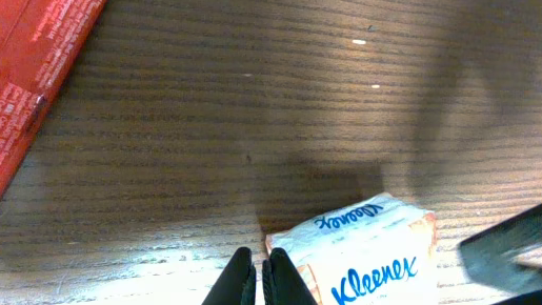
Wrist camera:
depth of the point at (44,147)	9.3 centimetres
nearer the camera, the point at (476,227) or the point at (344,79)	The point at (344,79)
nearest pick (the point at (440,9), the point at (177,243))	The point at (177,243)
